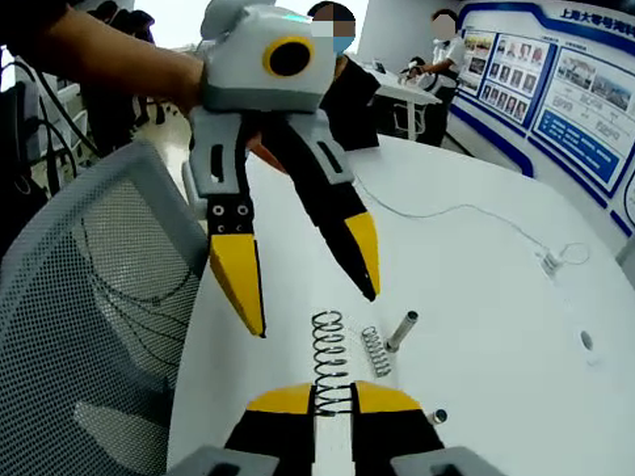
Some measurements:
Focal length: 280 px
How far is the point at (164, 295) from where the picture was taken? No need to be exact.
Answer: Somewhere near 28 cm.
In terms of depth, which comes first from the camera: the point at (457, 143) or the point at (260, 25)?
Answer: The point at (260, 25) is closer to the camera.
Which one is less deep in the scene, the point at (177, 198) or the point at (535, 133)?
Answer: Pretty sure it's the point at (177, 198).
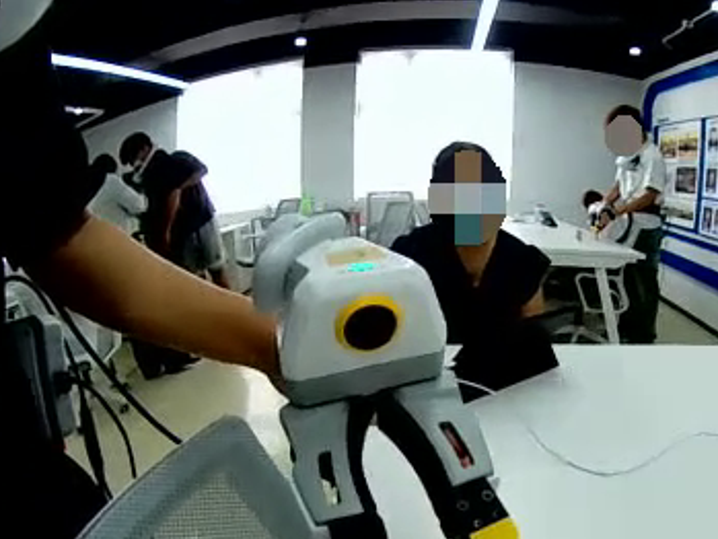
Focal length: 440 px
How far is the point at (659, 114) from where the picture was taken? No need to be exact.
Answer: Somewhere near 357 cm.
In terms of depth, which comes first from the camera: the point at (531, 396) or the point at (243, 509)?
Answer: The point at (243, 509) is closer to the camera.
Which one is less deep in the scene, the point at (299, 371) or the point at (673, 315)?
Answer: Pretty sure it's the point at (299, 371).
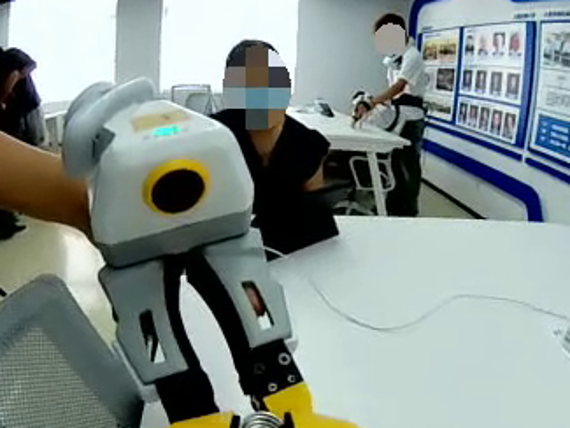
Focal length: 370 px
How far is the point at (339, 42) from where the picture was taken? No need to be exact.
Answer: Somewhere near 429 cm.
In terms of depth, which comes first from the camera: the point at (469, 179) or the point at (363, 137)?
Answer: The point at (363, 137) is closer to the camera.
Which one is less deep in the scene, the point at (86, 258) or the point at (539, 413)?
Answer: Pretty sure it's the point at (539, 413).
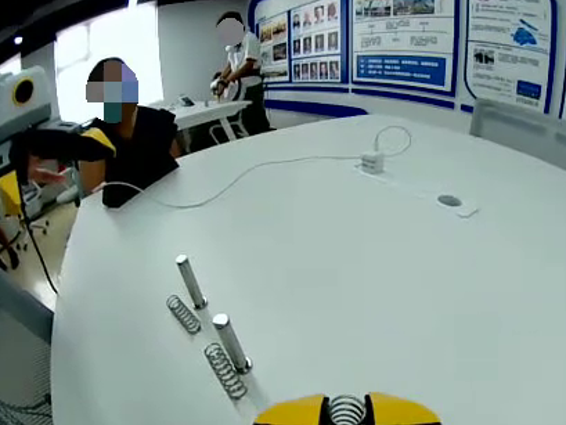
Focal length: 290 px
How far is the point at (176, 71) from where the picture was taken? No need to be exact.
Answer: Somewhere near 395 cm.
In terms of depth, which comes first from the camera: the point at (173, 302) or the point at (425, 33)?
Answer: The point at (173, 302) is closer to the camera.
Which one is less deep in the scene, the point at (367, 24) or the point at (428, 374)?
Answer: Pretty sure it's the point at (428, 374).
